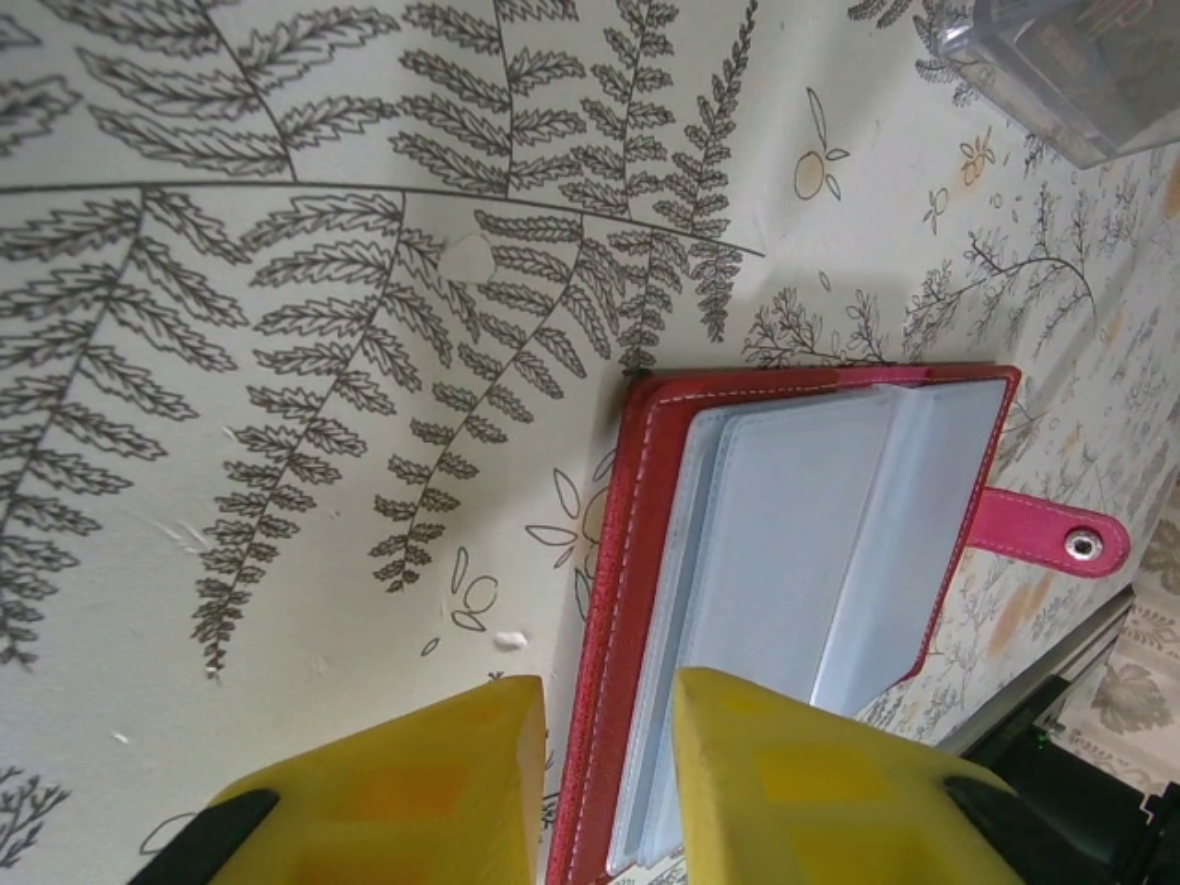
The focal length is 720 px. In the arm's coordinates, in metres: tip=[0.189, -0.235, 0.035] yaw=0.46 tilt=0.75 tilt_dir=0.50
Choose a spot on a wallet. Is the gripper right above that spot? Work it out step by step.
Wallet: at (797, 511)
Going straight down, the gripper lands at: (506, 626)
Offset right in the image ≈ 0.059 m
Offset up in the image ≈ 0.001 m
Image right, in the arm's axes = (cos(yaw), sin(yaw)) = (cos(0.46), sin(0.46)) = (0.896, 0.444)
Image up, in the arm's axes = (-sin(yaw), cos(yaw)) = (-0.444, 0.896)
Move = offset right × image right + offset up × image up = 0.059 × (0.896, 0.444) + 0.001 × (-0.444, 0.896) = (0.052, 0.027) m
Goal = tip + move = (0.189, -0.235) + (0.052, 0.027) = (0.241, -0.208) m
Length of the move = √(0.052² + 0.027²) = 0.059 m
Lined up (within 0.02 m)? 0.059 ≥ 0.02, so no
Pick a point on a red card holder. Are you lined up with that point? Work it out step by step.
Red card holder: at (1009, 524)
Going straight down, the gripper lands at: (506, 626)
Offset right in the image ≈ 0.182 m
Offset up in the image ≈ -0.051 m, ignoring height (the point only appears above the landing spot because of the viewpoint)
Image right, in the arm's axes = (cos(yaw), sin(yaw)) = (cos(0.46), sin(0.46)) = (0.896, 0.444)
Image up, in the arm's axes = (-sin(yaw), cos(yaw)) = (-0.444, 0.896)
Move = offset right × image right + offset up × image up = 0.182 × (0.896, 0.444) + (-0.051) × (-0.444, 0.896) = (0.186, 0.035) m
Goal = tip + move = (0.189, -0.235) + (0.186, 0.035) = (0.375, -0.200) m
Length of the move = √(0.186² + 0.035²) = 0.189 m
Lined up (within 0.02 m)? 0.189 ≥ 0.02, so no
